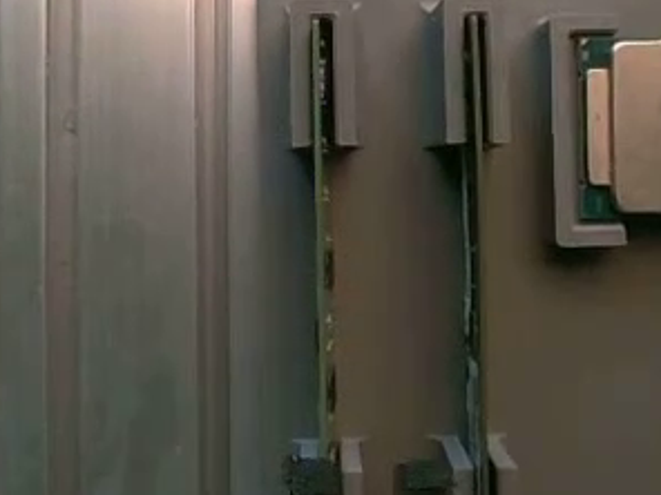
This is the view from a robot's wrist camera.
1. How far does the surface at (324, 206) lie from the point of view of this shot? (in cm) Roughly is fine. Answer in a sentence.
The z-distance from the camera to the surface at (324, 206) is 21 centimetres.
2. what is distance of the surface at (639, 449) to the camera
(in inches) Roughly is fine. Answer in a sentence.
The depth of the surface at (639, 449) is 9 inches.
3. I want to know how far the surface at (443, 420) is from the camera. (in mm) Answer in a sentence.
The surface at (443, 420) sits 232 millimetres from the camera.
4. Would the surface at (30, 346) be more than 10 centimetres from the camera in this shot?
yep
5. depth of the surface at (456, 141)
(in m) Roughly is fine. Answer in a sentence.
Seen from the camera, the surface at (456, 141) lies at a depth of 0.20 metres.
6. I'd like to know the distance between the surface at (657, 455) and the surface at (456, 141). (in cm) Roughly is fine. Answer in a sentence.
distance from the surface at (657, 455) to the surface at (456, 141) is roughly 10 centimetres
